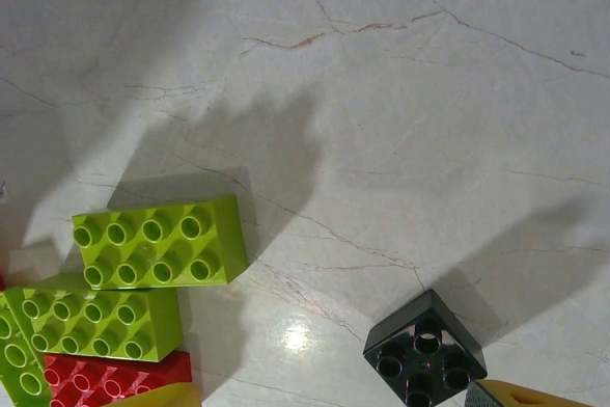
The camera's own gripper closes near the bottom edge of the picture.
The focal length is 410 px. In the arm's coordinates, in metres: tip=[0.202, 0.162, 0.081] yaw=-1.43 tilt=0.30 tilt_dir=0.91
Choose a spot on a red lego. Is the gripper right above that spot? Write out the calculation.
Red lego: at (86, 383)
Going straight down, the gripper lands at: (371, 296)
Gap right in the picture ≈ -0.127 m
Gap up in the picture ≈ -0.044 m
Picture right, in the arm's axes = (cos(yaw), sin(yaw)) = (cos(-1.43), sin(-1.43)) = (0.140, -0.990)
Picture up, in the arm's axes = (-sin(yaw), cos(yaw)) = (0.990, 0.140)
Move = gap right · picture right + gap up · picture up = -0.127 · (0.140, -0.990) + (-0.044) · (0.990, 0.140) = (-0.061, 0.120) m
Target = tip + move = (0.202, 0.162) + (-0.061, 0.120) = (0.141, 0.282) m
Length of the move = √((-0.061)² + 0.120²) = 0.135 m
Lined up (within 0.02 m)? 0.135 ≥ 0.02, so no
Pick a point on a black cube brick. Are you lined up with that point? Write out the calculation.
Black cube brick: at (420, 348)
Going straight down, the gripper lands at: (371, 296)
Gap right in the picture ≈ 0.019 m
Gap up in the picture ≈ -0.009 m
Picture right, in the arm's axes = (cos(yaw), sin(yaw)) = (cos(-1.43), sin(-1.43)) = (0.140, -0.990)
Picture up, in the arm's axes = (-sin(yaw), cos(yaw)) = (0.990, 0.140)
Move = gap right · picture right + gap up · picture up = 0.019 · (0.140, -0.990) + (-0.009) · (0.990, 0.140) = (-0.006, -0.020) m
Target = tip + move = (0.202, 0.162) + (-0.006, -0.020) = (0.196, 0.142) m
Length of the move = √((-0.006)² + (-0.020)²) = 0.021 m
Lined up (within 0.02 m)? 0.021 ≥ 0.02, so no
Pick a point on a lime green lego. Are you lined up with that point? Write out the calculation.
Lime green lego: at (173, 244)
Going straight down, the gripper lands at: (371, 296)
Gap right in the picture ≈ -0.072 m
Gap up in the picture ≈ 0.023 m
Picture right, in the arm's axes = (cos(yaw), sin(yaw)) = (cos(-1.43), sin(-1.43)) = (0.140, -0.990)
Picture up, in the arm's axes = (-sin(yaw), cos(yaw)) = (0.990, 0.140)
Move = gap right · picture right + gap up · picture up = -0.072 · (0.140, -0.990) + 0.023 · (0.990, 0.140) = (0.013, 0.074) m
Target = tip + move = (0.202, 0.162) + (0.013, 0.074) = (0.215, 0.236) m
Length of the move = √(0.013² + 0.074²) = 0.075 m
Lined up (within 0.02 m)? 0.075 ≥ 0.02, so no
